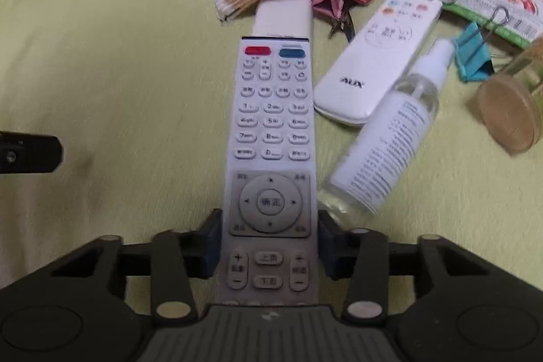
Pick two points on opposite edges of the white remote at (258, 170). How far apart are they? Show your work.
Real size ≈ 3.8 cm
Endpoints: (226, 170), (315, 172)
Size in pixels = sqrt((315 - 226)^2 + (172 - 170)^2) = 89 px
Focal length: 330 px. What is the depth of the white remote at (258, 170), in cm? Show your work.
Depth = focal length * real size / size in pixels = 330 * 3.8 / 89 = 14.1 cm
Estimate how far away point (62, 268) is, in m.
0.069
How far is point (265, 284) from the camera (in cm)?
11.4
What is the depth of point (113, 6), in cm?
35.2
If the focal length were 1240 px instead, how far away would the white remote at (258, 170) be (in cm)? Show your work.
Depth = focal length * real size / size in pixels = 1240 * 3.8 / 89 = 52.9 cm
